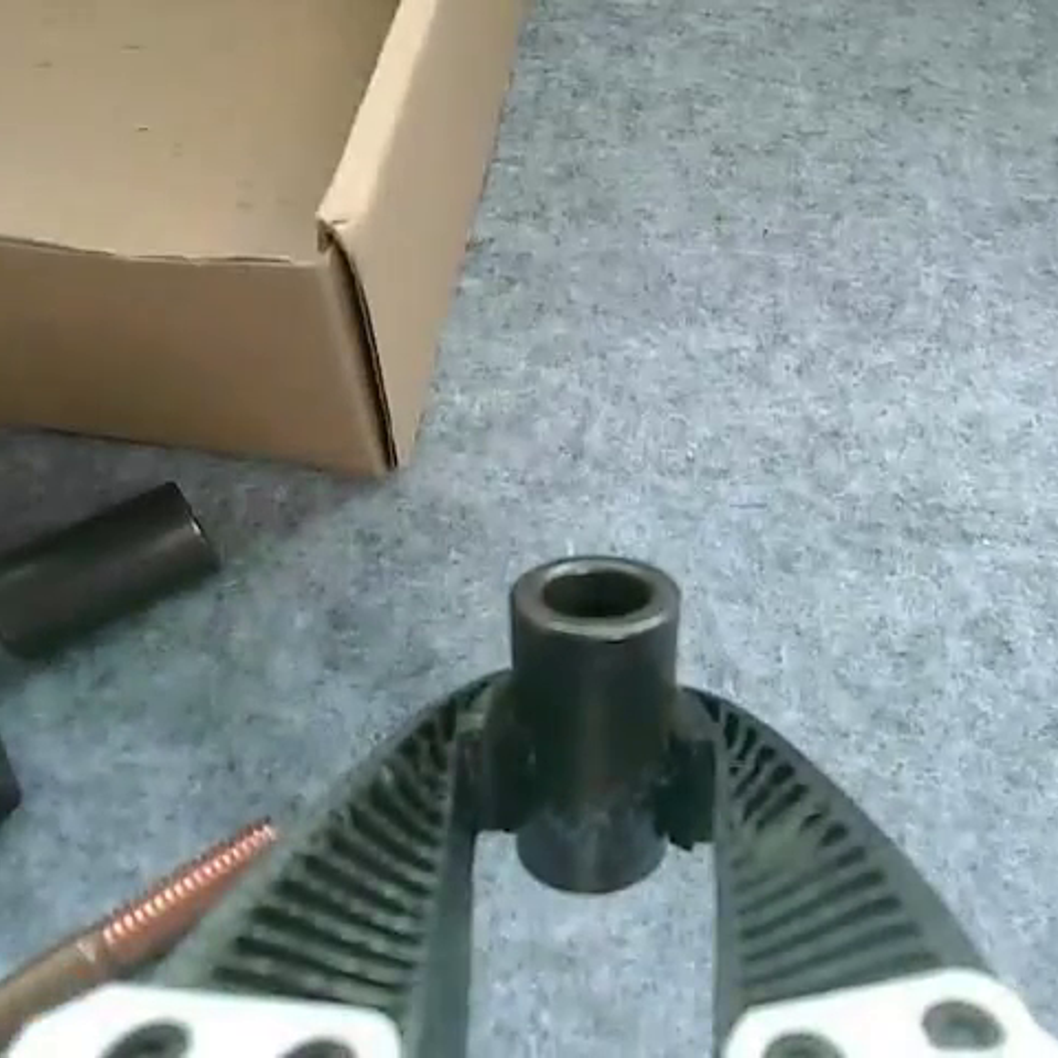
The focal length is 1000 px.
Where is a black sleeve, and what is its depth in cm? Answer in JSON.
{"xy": [591, 653], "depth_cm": 10.3}
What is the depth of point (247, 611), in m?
0.18
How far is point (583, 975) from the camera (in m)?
0.16
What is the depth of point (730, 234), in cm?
24.3
